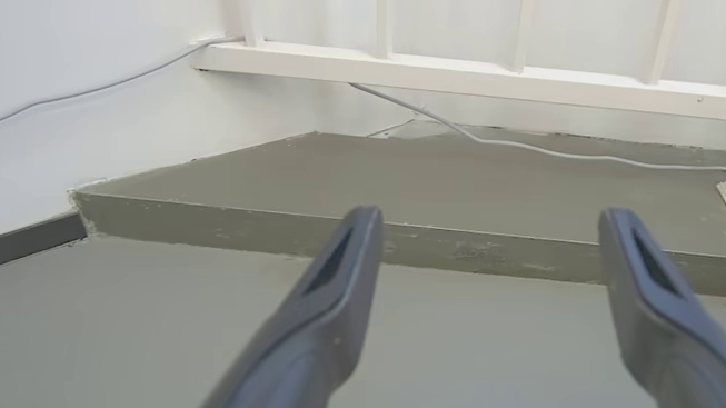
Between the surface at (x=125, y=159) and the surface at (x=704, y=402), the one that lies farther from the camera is the surface at (x=125, y=159).
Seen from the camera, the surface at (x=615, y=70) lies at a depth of ninety-five centimetres.
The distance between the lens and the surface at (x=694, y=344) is seven centimetres.
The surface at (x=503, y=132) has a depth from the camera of one hundred two centimetres.
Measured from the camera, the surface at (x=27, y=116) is seventy-eight centimetres away.
